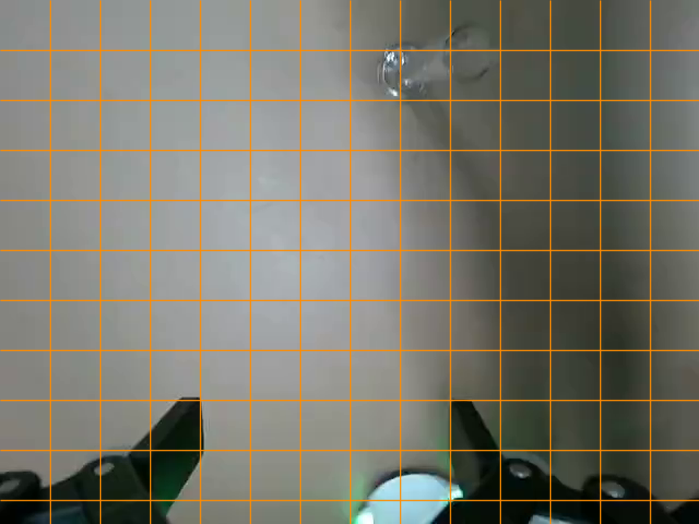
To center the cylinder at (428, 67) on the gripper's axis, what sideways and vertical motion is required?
Right by 8.7 cm and up by 23.1 cm.
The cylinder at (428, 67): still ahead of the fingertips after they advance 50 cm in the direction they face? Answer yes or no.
No.
